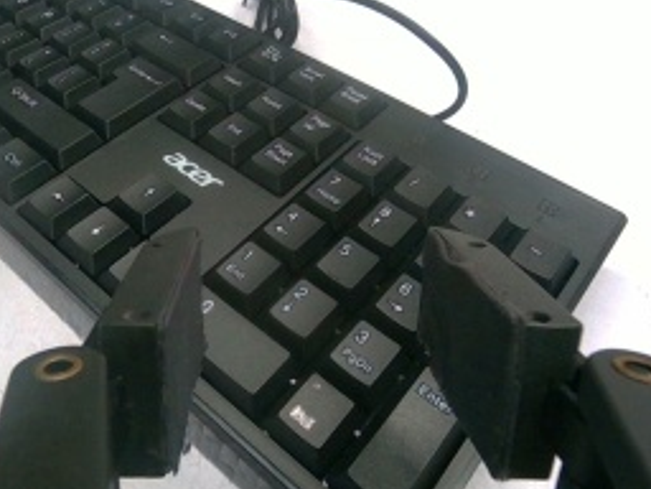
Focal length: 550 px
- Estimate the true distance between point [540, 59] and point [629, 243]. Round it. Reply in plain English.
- Measured point to point, point [540, 59] and point [629, 243] are 11 centimeters apart.
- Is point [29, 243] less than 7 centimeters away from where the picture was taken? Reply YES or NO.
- NO
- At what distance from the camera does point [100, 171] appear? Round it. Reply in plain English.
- The distance from the camera to point [100, 171] comes out to 17 centimeters.
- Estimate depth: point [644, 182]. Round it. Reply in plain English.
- As far as I can tell, point [644, 182] is 22 centimeters from the camera.
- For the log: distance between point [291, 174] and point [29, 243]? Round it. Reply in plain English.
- Measured point to point, point [291, 174] and point [29, 243] are 8 centimeters apart.
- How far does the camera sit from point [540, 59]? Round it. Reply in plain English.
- From the lens, point [540, 59] is about 27 centimeters away.
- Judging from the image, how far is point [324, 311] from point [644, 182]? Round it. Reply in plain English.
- Taking depth into account, point [324, 311] and point [644, 182] are 15 centimeters apart.
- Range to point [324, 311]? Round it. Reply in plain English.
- The picture puts point [324, 311] at a depth of 14 centimeters.
